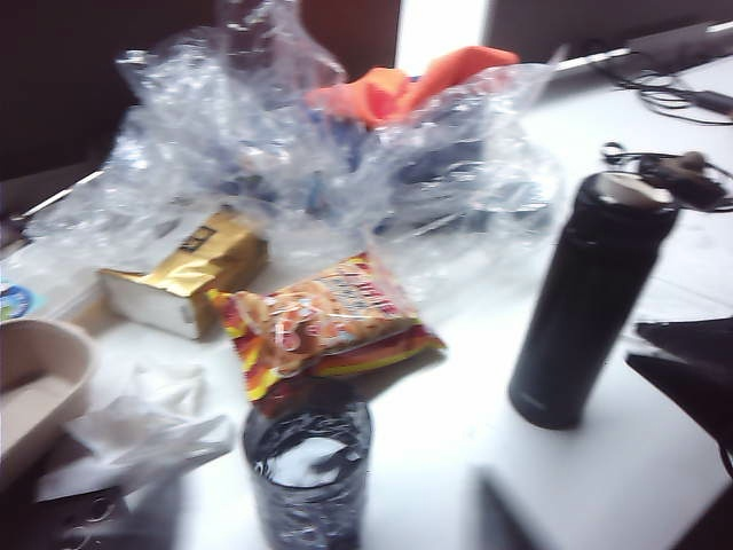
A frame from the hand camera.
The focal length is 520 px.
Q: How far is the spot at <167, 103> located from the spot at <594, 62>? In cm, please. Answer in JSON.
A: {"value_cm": 99.3}
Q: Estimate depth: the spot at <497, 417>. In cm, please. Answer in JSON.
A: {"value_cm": 43.2}
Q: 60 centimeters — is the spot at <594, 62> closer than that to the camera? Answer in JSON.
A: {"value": false}
